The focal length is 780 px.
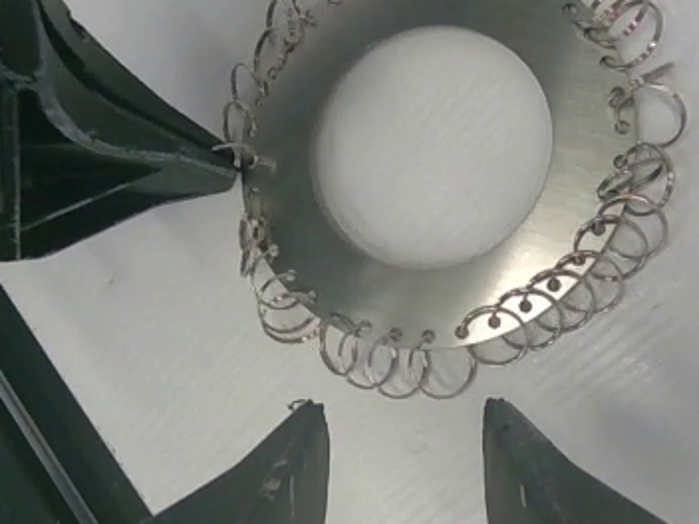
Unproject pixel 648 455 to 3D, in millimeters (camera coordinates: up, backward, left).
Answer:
(-60, -231, -93)

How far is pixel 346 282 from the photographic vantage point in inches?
11.02

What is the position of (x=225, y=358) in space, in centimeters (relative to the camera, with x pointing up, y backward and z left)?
(-3.7, -29.6, 4.6)

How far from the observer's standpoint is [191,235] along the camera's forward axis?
12.17 inches

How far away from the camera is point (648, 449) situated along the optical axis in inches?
9.11

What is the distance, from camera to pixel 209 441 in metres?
0.29

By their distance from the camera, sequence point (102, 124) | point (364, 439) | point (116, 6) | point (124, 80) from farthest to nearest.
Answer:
point (116, 6)
point (364, 439)
point (124, 80)
point (102, 124)

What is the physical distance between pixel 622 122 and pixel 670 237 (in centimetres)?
4.1

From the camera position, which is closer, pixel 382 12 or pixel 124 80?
pixel 124 80

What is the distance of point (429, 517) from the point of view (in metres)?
0.26

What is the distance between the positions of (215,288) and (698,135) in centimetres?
17.9

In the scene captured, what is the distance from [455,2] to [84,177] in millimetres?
139

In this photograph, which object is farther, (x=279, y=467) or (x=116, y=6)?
(x=116, y=6)

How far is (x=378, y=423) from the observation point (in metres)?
0.27

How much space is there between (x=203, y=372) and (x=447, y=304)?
10.0cm

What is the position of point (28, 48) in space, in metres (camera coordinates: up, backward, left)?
(0.046, -0.178, 0.069)

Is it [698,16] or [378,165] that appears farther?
[378,165]

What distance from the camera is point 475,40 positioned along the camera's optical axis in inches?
10.77

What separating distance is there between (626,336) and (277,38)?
6.74 inches

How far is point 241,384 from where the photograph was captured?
0.29 metres

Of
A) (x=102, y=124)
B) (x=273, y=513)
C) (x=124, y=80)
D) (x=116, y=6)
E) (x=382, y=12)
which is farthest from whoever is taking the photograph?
(x=116, y=6)

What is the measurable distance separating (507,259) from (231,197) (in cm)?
11.1

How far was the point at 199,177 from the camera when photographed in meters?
0.27
